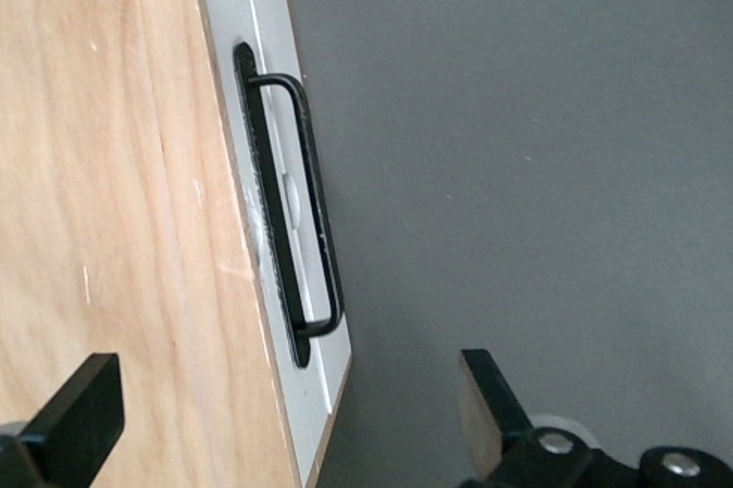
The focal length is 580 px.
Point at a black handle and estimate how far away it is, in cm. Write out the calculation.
Pixel: (302, 329)
Opposite edges: (269, 73), (320, 335)
Span in pixels = sqrt((320 - 269)^2 + (335 - 73)^2) = 267 px
Real span ≈ 16.6 cm
Depth = focal length * real span / span in pixels = 580 * 16.6 / 267 = 36.1 cm
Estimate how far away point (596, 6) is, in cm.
45.4
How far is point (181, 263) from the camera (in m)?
0.315
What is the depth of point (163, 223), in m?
0.313
